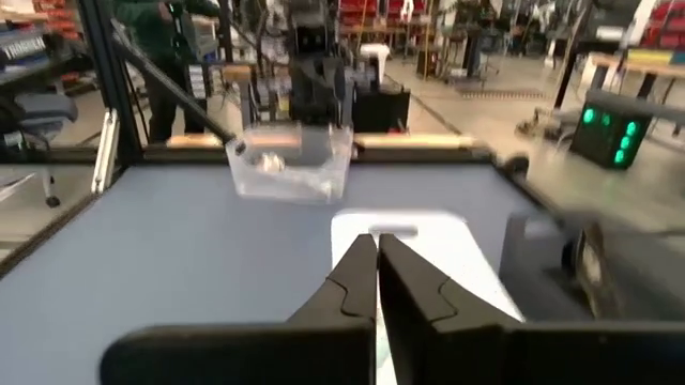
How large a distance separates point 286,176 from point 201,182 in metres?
0.183

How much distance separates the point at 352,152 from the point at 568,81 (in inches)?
167.42

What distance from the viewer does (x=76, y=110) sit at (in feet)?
7.509

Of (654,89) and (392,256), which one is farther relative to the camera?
(654,89)

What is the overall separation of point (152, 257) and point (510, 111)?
4688 mm

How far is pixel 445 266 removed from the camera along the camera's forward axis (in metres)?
0.381

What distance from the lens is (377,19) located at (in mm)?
4989

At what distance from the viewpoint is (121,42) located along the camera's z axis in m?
0.587

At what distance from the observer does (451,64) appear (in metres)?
5.172

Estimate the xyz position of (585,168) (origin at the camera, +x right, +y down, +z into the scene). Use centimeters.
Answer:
(205.8, -19.1, 290.9)

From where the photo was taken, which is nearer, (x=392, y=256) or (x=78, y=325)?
(x=392, y=256)

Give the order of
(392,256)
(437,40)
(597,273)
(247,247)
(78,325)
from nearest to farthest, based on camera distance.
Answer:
(392,256)
(78,325)
(597,273)
(247,247)
(437,40)

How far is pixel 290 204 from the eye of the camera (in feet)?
1.840

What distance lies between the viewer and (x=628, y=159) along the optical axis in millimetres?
2881

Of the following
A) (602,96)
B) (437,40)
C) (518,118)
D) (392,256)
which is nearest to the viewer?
(392,256)

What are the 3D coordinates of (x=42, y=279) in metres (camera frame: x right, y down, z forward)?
(-0.338, 0.100, 0.391)

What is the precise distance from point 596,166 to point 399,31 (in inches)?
127.62

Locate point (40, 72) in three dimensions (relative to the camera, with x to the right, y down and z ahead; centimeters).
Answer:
(-65.3, -25.9, 75.1)

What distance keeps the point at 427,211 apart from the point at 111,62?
58.8 centimetres

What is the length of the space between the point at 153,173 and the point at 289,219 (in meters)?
0.319

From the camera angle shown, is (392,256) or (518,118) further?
(518,118)

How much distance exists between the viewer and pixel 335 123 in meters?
0.658

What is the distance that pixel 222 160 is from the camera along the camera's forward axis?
690mm
